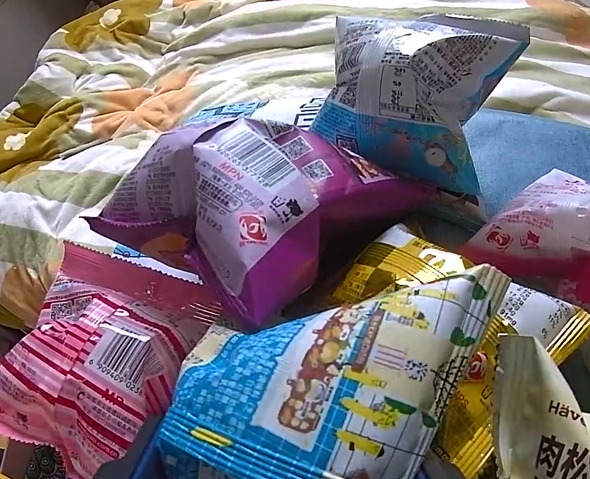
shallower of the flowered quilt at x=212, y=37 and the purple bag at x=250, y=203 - The purple bag
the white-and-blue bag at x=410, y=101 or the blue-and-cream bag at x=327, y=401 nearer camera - The blue-and-cream bag
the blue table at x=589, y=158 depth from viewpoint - 199 millimeters
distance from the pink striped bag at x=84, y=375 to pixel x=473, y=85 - 216 millimeters
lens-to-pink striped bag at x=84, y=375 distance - 134 millimeters
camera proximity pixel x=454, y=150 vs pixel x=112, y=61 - Pixel x=454, y=150
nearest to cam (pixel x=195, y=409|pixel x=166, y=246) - Pixel x=195, y=409
